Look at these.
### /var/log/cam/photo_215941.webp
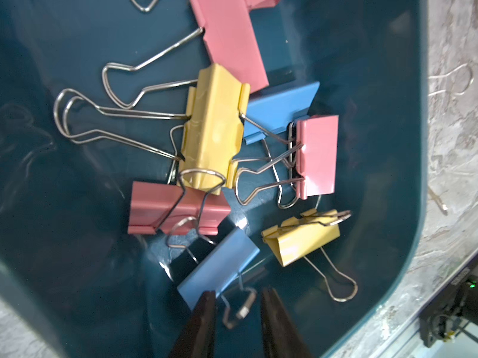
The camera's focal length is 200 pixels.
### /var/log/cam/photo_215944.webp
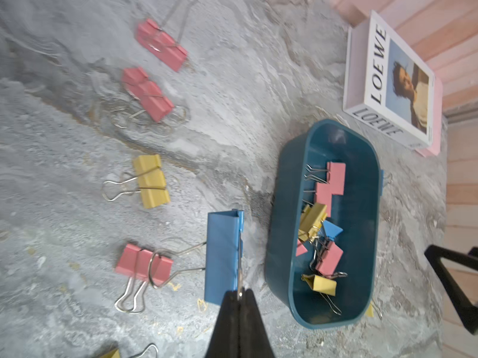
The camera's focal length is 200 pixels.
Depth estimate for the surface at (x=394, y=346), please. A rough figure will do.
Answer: 425 mm
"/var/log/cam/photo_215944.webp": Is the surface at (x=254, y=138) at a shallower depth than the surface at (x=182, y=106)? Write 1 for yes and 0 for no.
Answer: 0
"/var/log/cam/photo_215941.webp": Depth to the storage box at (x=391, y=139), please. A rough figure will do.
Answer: 108 mm
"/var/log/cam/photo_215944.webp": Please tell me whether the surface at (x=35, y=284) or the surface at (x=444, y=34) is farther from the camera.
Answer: The surface at (x=444, y=34)
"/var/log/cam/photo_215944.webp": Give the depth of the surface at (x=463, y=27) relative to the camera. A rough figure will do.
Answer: 418 mm
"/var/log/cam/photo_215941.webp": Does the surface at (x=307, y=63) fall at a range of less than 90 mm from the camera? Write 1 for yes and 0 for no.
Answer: 0
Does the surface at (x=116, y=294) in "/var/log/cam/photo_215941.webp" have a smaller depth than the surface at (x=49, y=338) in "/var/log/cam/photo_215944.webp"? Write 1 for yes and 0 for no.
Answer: 1
